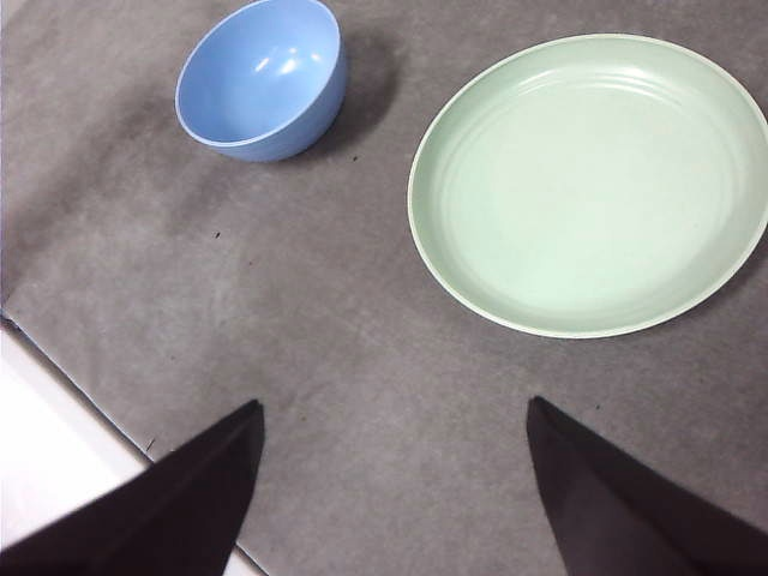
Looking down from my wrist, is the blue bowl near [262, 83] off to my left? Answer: yes
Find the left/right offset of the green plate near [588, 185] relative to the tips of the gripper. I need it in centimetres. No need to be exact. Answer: Estimate: 12 centimetres to the right.
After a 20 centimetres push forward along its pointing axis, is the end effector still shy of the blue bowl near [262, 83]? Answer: yes
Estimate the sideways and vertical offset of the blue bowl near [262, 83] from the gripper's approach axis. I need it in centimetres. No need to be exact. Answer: Go 11 centimetres to the left and 7 centimetres up.
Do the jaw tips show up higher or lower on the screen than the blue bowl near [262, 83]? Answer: In the image, the jaw tips appear lower than the blue bowl near [262, 83].
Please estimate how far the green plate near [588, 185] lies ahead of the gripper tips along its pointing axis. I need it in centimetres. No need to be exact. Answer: 23 centimetres from the fingertips.
